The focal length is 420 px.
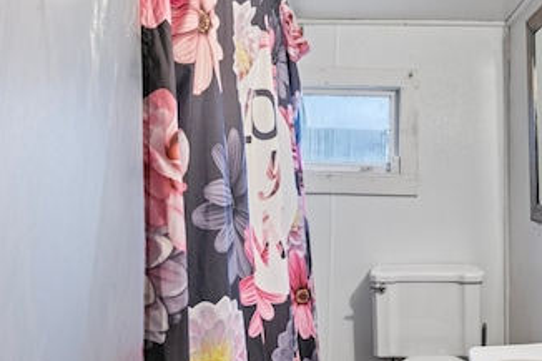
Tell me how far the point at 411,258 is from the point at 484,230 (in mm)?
396

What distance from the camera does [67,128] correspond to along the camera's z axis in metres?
0.61

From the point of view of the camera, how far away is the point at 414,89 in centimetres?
201

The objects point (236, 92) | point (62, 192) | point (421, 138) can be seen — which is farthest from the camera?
point (421, 138)

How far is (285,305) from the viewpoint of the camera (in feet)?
3.94

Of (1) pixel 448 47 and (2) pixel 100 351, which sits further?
(1) pixel 448 47

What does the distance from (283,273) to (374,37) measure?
1408 mm

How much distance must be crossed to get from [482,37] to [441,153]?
636 mm

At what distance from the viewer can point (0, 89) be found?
545 millimetres

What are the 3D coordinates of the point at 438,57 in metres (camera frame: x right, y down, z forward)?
(0.86, -0.63, 1.99)

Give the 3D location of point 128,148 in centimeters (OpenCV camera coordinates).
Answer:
(-19, -5, 66)

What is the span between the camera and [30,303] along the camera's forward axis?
1.88 feet

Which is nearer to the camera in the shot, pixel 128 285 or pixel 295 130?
pixel 128 285

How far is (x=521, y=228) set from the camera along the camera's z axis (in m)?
1.72

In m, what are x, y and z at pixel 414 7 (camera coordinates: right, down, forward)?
(0.69, -0.83, 1.89)

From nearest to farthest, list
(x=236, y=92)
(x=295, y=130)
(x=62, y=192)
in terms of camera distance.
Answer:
1. (x=62, y=192)
2. (x=236, y=92)
3. (x=295, y=130)

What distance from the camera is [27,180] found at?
22.5 inches

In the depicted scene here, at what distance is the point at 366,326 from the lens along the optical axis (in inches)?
80.0

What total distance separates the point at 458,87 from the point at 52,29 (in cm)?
186

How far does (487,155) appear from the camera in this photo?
1.92 metres

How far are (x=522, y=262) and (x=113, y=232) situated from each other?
1.75 metres

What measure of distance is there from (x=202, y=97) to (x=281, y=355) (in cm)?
74
